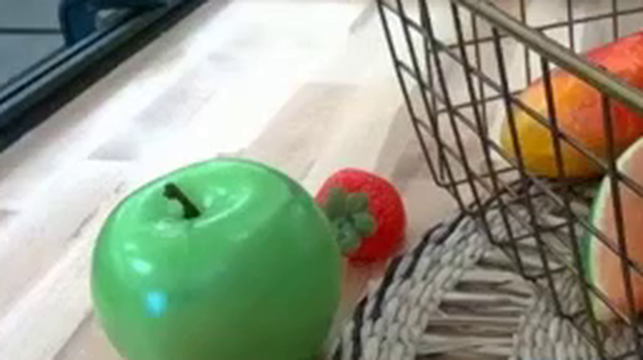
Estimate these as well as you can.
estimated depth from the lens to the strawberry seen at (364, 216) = 0.313m.
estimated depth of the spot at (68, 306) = 0.337m.
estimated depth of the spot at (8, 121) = 0.485m.
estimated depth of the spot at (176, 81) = 0.523m.
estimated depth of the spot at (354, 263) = 0.317m.
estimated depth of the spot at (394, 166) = 0.396m.
